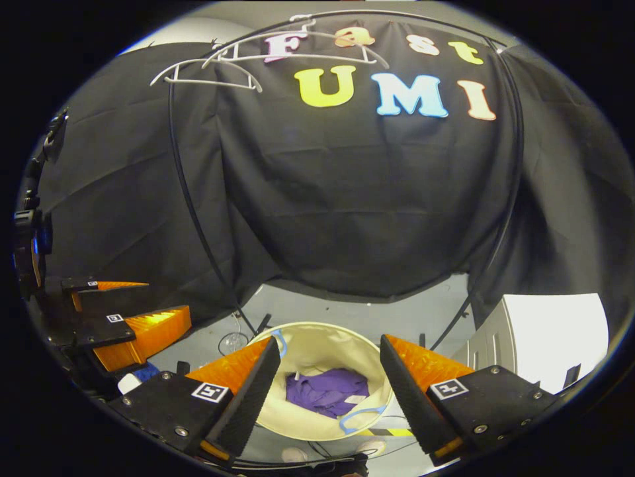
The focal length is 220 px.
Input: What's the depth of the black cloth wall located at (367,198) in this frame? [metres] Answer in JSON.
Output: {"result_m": 0.981}
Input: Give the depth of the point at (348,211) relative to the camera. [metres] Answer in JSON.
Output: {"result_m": 1.045}
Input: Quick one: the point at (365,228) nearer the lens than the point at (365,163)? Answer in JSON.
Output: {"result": false}
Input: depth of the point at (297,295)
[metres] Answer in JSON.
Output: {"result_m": 1.500}
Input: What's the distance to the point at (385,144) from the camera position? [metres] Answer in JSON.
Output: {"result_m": 0.835}
